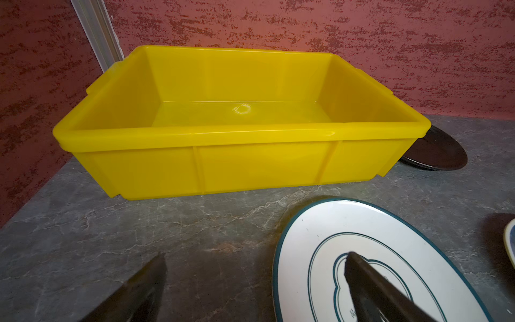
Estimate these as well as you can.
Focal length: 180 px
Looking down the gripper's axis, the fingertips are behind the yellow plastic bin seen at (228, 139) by 8.6cm.
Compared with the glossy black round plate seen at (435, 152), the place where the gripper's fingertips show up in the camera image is lower.
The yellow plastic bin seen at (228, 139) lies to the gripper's left.
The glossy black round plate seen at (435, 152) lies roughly 38.9cm from the fingertips.
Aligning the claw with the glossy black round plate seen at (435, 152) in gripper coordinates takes 31.7cm right and 4.3cm down.
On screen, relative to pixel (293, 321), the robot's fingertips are higher.
